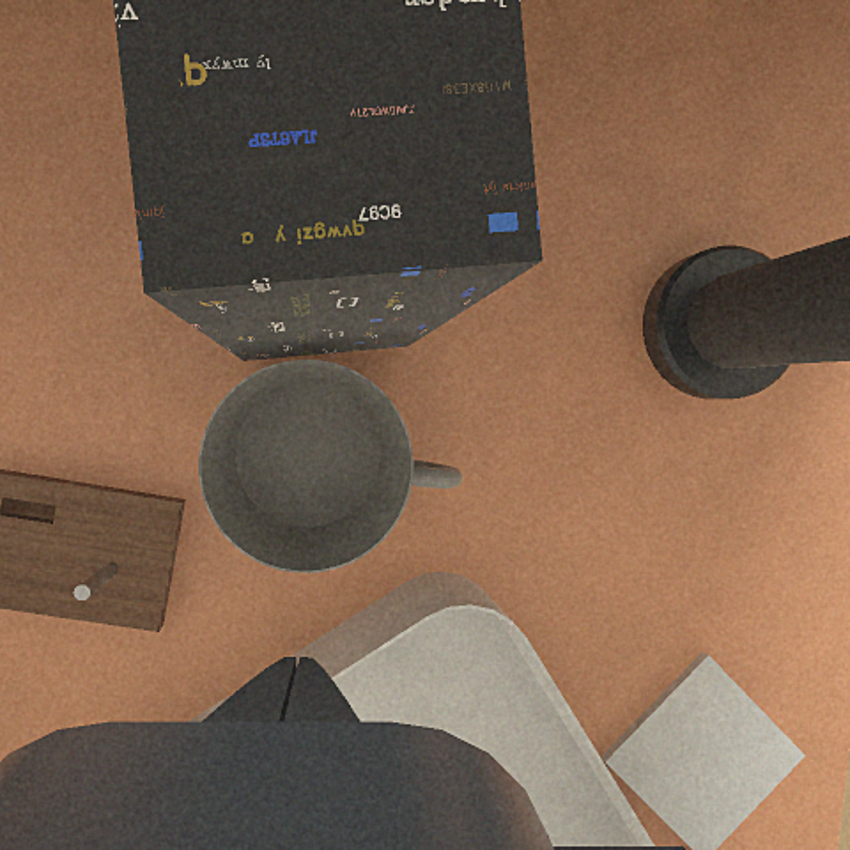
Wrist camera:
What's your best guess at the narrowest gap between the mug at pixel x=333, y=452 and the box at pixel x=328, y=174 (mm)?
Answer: approx. 8 mm
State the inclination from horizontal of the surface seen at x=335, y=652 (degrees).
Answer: approx. 90°
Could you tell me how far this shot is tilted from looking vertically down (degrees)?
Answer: approx. 10°
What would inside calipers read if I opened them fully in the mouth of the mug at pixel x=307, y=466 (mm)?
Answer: approx. 97 mm
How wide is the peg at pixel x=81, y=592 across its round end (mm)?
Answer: approx. 8 mm
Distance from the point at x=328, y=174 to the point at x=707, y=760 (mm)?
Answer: approx. 428 mm
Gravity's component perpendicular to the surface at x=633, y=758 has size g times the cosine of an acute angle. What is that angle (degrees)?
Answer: approx. 0°
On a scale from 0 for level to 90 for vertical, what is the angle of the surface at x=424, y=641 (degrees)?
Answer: approx. 0°
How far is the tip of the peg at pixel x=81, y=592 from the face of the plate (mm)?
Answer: approx. 49 mm
